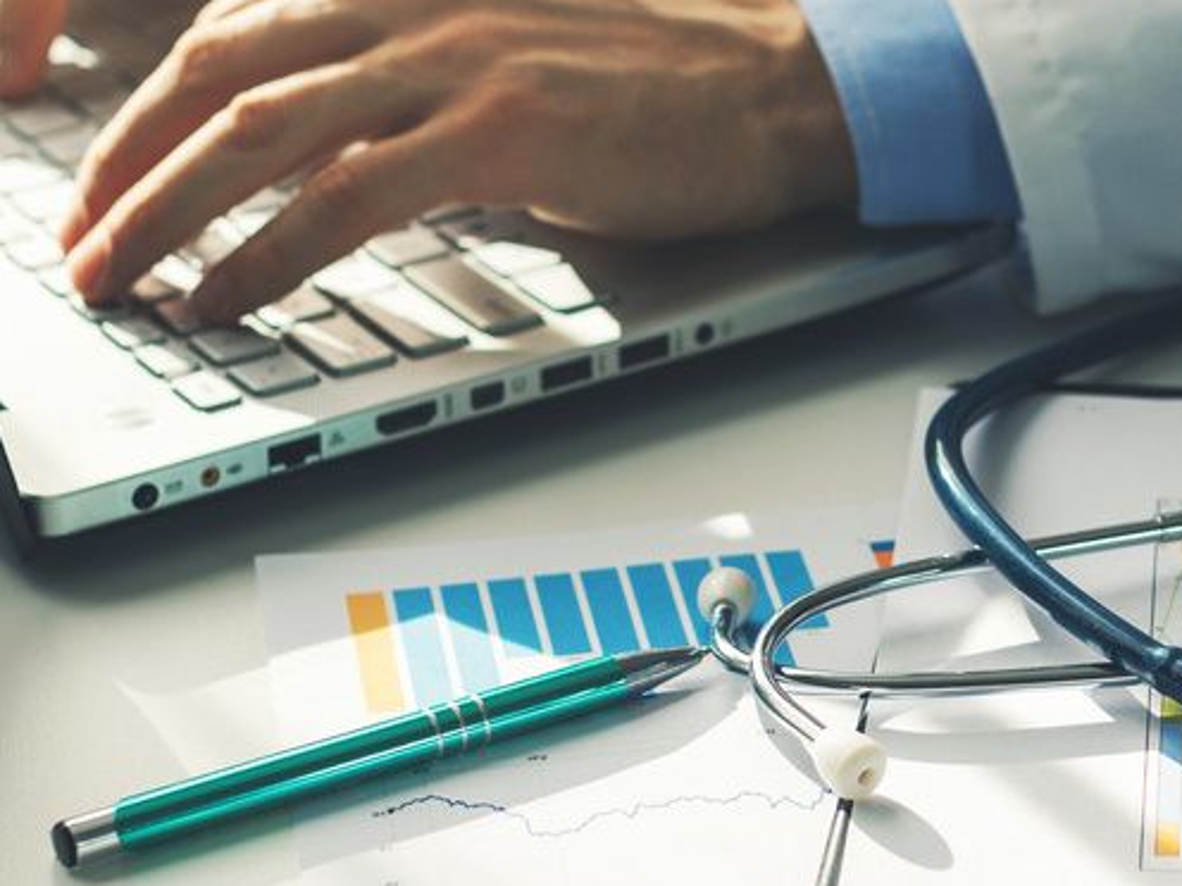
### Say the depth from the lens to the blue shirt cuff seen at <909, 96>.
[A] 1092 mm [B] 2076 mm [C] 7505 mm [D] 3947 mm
[A]

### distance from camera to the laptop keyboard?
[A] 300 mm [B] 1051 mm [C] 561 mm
[B]

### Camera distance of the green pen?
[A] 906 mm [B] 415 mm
[A]

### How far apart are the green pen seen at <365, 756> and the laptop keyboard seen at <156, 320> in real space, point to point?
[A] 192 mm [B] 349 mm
[A]

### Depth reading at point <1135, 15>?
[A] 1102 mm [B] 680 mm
[A]

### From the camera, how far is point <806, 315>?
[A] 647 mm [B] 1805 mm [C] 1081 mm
[C]

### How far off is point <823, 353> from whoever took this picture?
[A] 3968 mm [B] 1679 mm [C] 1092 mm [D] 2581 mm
[C]

